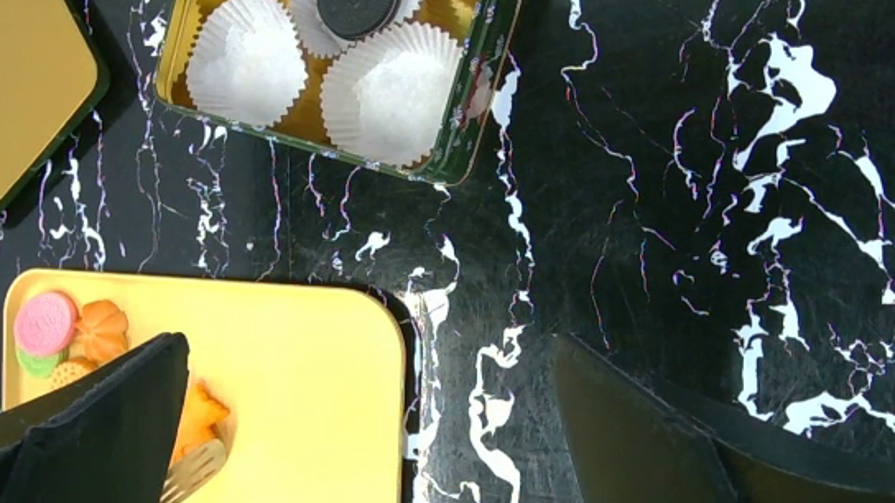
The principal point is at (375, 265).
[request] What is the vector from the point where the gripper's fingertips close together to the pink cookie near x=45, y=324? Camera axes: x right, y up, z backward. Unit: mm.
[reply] (-223, -21, -288)
